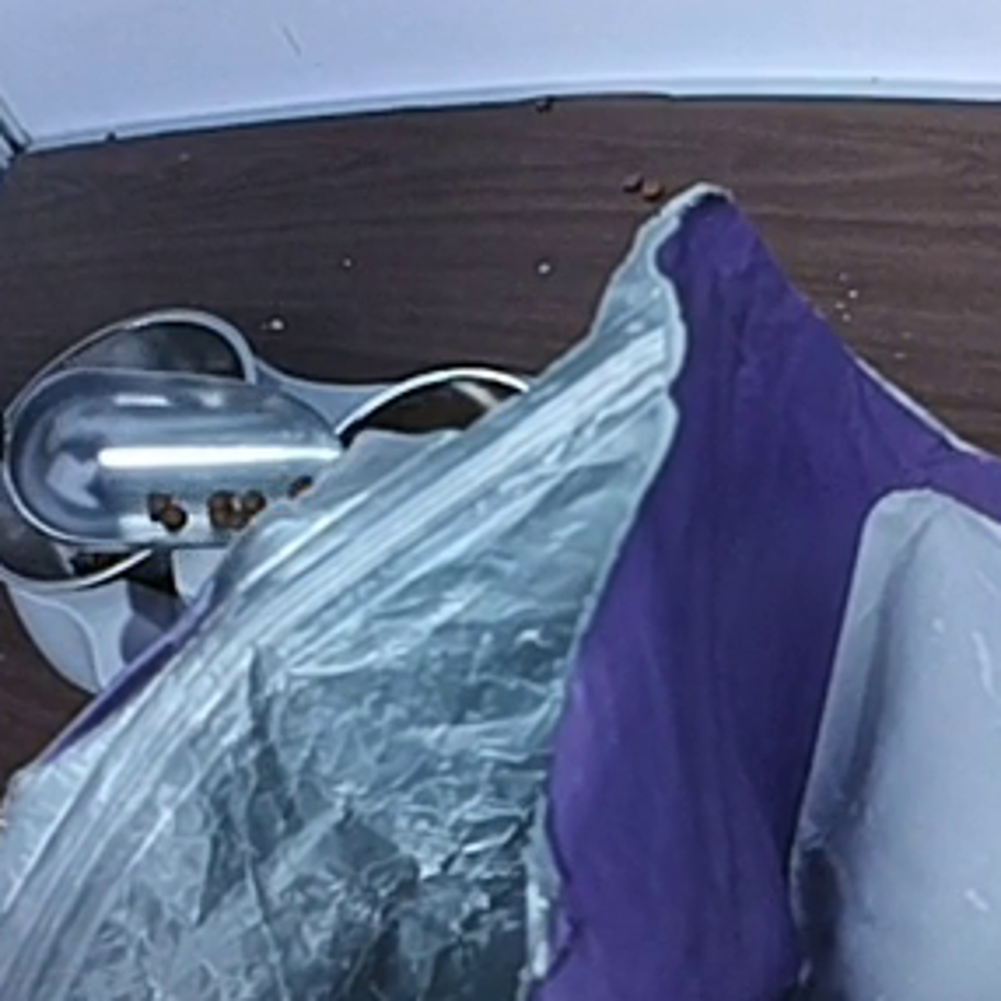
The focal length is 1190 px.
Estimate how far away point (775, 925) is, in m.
0.102
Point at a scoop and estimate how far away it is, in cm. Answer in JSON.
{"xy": [127, 460], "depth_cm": 35.4}
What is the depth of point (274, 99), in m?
0.710
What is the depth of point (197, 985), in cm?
13.6
